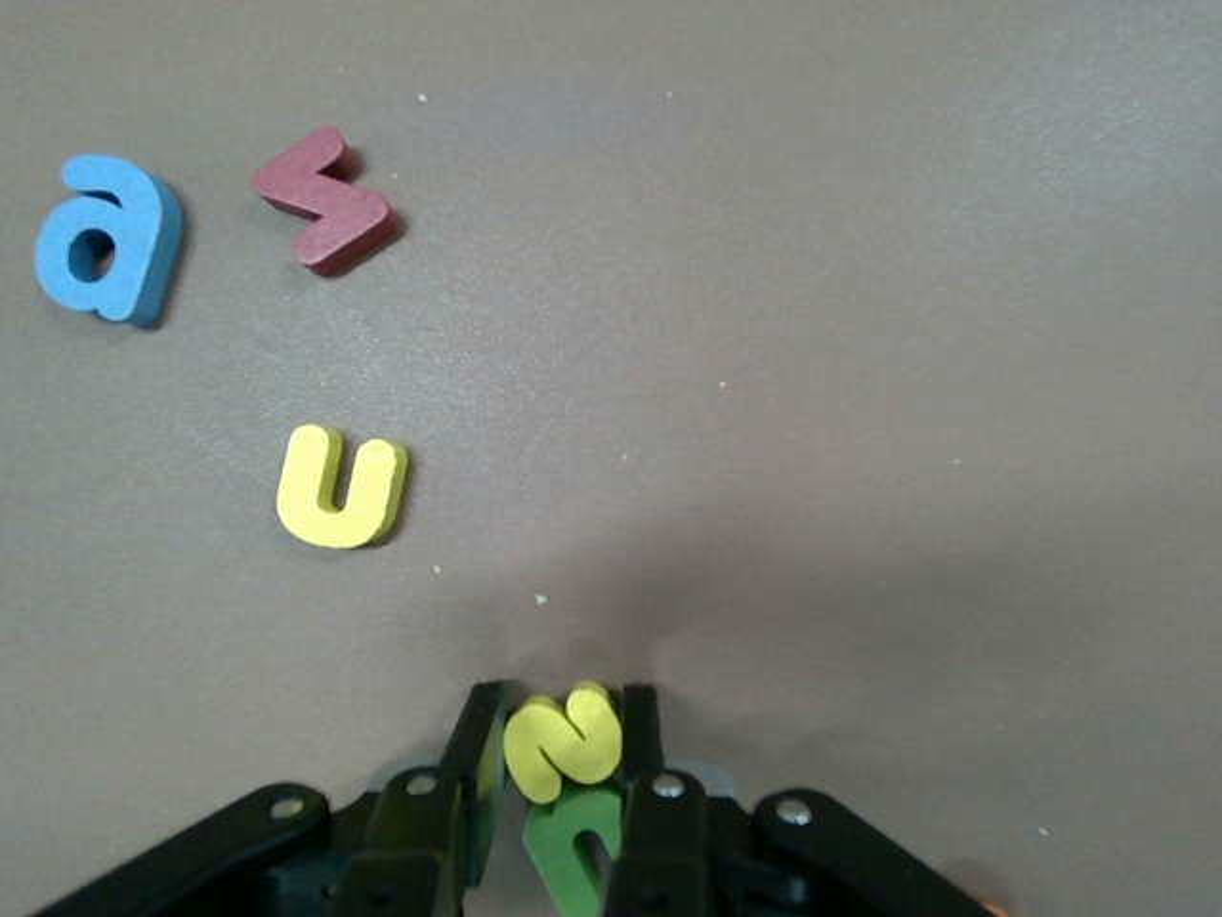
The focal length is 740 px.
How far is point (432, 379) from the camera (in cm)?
16.1
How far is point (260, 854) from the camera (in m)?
0.100
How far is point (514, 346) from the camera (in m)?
0.162
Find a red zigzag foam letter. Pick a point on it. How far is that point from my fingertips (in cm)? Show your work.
Where the fingertips would meet: at (567, 730), depth ≈ 16.4 cm
Red zigzag foam letter: at (302, 182), depth ≈ 15.5 cm
Ahead = object depth − fingertip depth = 15.5 − 16.4 = -0.9 cm
Right of the fingertips ≈ -5.5 cm
Down from the fingertips ≈ -11.9 cm
Total distance = √(ahead² + right² + down²) = √((-0.9)² + (-5.5)² + (-11.9)²) = 13.1 cm
